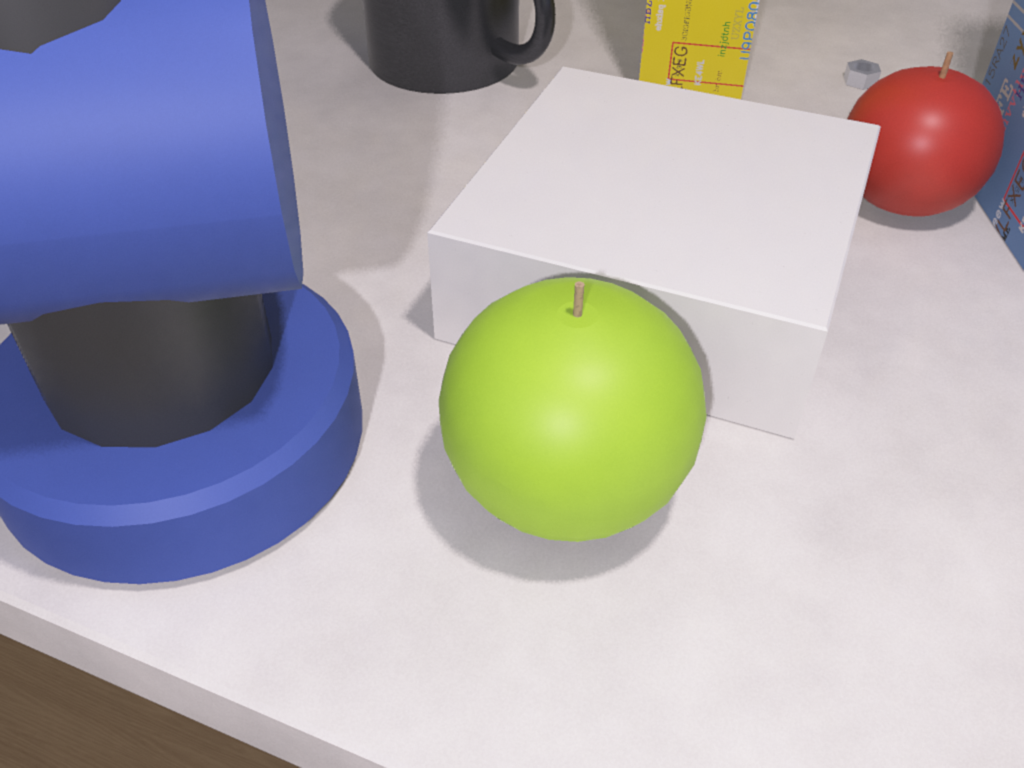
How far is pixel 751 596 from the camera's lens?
27.5 centimetres

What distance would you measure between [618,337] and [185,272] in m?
0.109

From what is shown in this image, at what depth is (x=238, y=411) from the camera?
28.0cm

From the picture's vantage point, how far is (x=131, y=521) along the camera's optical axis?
255mm

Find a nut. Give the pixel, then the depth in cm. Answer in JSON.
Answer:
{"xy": [861, 74], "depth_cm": 49.5}

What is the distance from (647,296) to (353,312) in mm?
122

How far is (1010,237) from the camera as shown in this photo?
39.6 centimetres

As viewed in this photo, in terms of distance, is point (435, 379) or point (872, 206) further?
point (872, 206)

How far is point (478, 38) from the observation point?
18.89 inches

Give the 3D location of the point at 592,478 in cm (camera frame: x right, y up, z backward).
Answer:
(2.1, -2.4, -24.5)

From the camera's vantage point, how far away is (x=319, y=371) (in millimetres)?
292

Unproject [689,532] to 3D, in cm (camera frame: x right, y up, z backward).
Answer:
(5.5, -4.6, -29.2)

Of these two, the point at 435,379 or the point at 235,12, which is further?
the point at 435,379

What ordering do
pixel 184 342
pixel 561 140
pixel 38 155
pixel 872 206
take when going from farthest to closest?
pixel 872 206, pixel 561 140, pixel 184 342, pixel 38 155

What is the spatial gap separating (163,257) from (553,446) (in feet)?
0.342

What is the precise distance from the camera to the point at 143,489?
258mm

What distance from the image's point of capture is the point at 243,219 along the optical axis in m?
0.213

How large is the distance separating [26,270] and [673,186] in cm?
21.6
